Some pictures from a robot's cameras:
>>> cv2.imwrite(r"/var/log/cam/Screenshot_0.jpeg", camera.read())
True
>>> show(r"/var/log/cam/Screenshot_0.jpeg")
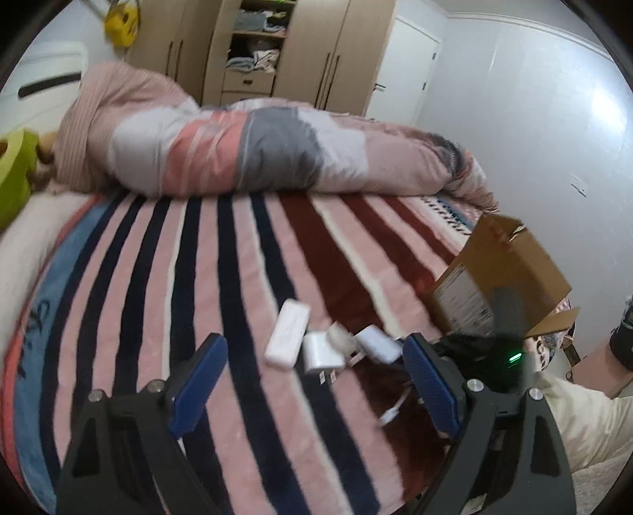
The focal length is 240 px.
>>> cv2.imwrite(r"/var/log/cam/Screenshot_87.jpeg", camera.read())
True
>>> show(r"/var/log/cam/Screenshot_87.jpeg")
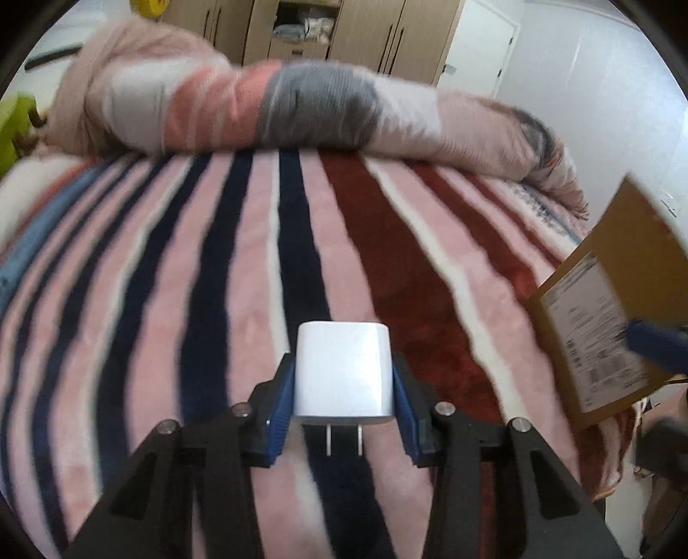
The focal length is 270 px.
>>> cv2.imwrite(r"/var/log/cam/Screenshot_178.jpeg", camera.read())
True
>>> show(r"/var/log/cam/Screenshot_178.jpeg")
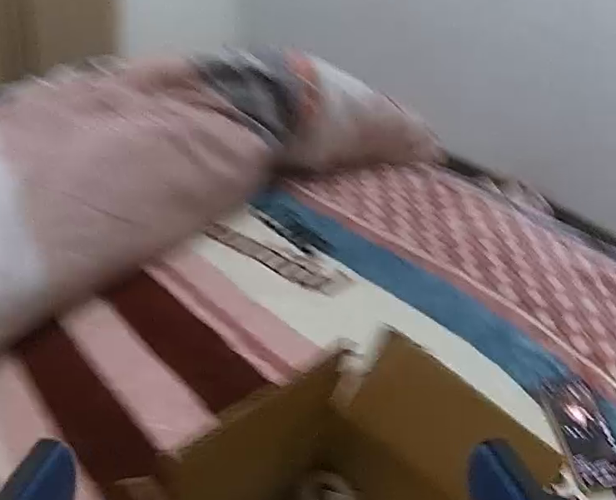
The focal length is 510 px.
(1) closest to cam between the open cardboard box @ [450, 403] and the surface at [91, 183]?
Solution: open cardboard box @ [450, 403]
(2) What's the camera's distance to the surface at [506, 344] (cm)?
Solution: 57.5
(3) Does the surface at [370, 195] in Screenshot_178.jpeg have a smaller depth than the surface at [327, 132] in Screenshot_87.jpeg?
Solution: No
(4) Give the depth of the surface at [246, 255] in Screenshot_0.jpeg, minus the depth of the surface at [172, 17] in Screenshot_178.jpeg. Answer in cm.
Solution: -228.9
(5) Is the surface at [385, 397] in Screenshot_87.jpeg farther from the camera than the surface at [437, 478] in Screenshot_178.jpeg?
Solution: No
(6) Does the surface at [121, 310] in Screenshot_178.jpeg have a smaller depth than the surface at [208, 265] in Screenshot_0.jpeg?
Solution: No
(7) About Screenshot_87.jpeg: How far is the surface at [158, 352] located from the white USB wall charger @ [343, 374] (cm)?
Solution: 12.6
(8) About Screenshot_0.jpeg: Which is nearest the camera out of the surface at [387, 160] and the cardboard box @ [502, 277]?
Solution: cardboard box @ [502, 277]
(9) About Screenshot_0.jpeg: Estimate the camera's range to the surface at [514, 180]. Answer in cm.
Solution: 152.9
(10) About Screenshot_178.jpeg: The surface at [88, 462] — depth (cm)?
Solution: 40.1
